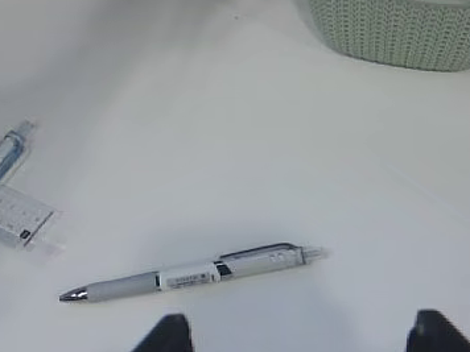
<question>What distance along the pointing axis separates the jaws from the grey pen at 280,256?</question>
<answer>22.3 centimetres</answer>
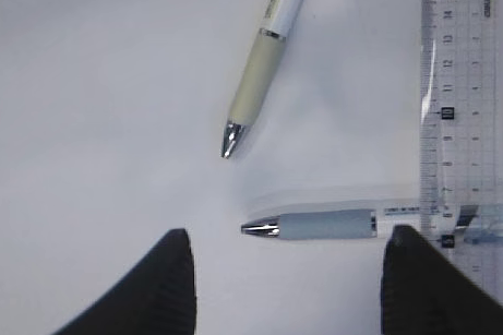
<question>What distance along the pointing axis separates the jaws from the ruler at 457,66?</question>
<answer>10.8 centimetres</answer>
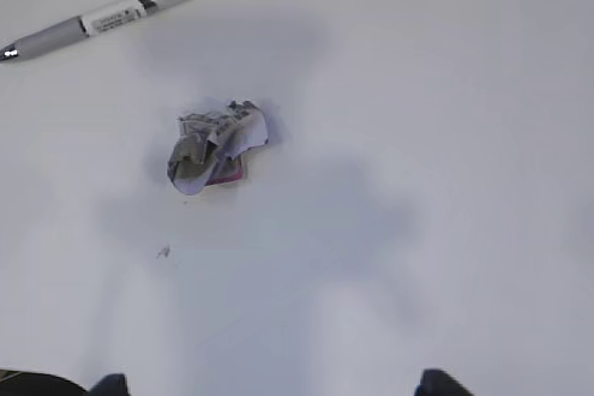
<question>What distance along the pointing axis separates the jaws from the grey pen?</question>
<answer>24.8 centimetres</answer>
